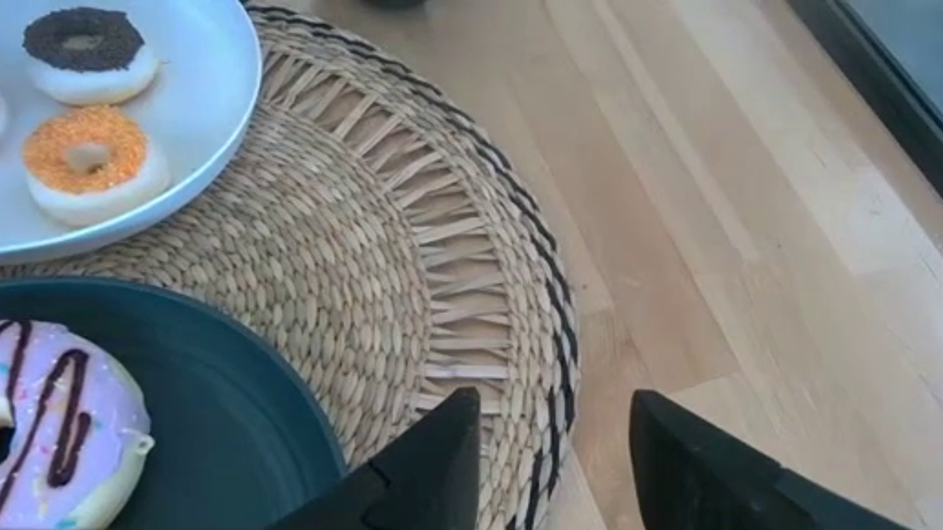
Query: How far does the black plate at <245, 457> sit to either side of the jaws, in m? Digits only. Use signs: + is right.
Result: -0.103
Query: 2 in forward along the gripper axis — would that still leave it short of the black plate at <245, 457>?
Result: Yes.
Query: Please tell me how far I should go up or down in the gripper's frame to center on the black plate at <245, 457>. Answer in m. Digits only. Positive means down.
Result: 0.061
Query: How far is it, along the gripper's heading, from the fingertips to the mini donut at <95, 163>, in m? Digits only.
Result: 0.143
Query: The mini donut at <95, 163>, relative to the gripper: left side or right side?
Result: left
